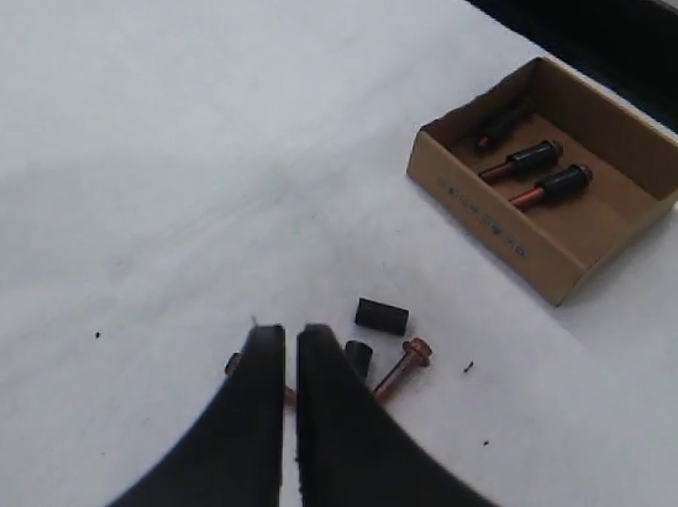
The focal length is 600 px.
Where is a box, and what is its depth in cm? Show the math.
Pixel: (556, 244)
Opposite edges: (476, 97), (631, 241)
Apparent size = sqrt((631 - 476)^2 + (241 - 97)^2) = 212 px
Physical size: about 15.0 cm
Distance from the camera = focal length * physical size / apparent size = 600 * 15.0 / 212 = 42.5 cm
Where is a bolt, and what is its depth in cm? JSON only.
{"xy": [419, 352], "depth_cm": 37.5}
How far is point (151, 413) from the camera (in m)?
0.364
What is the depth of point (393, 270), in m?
0.426
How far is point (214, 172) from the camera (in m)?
0.468
